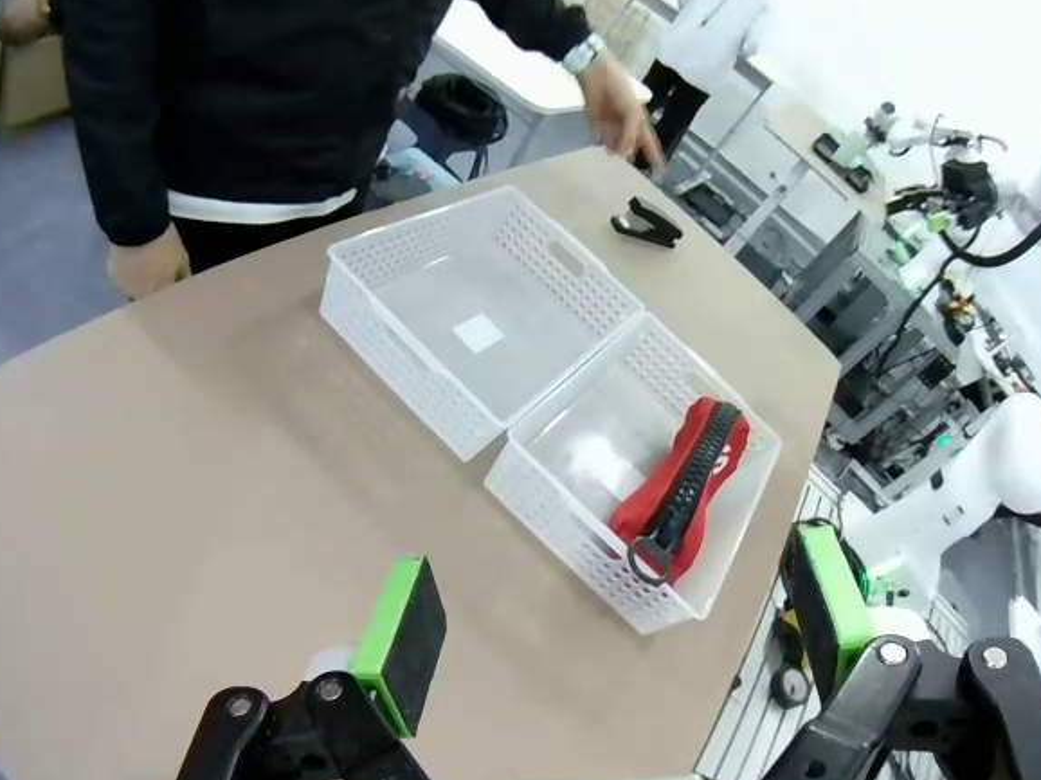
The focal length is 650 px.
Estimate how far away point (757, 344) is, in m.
0.962
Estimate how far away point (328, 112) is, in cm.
60.3
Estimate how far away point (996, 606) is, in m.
2.512
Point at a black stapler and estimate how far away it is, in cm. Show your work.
Pixel: (647, 222)
Endpoints: (626, 214), (676, 242)
Size in the image = √((676 − 626)² + (242 − 214)²) = 57 px
Physical size ≈ 9.2 cm
Depth = focal length × physical size / size in the image = 650 × 9.2 / 57 = 104.9 cm
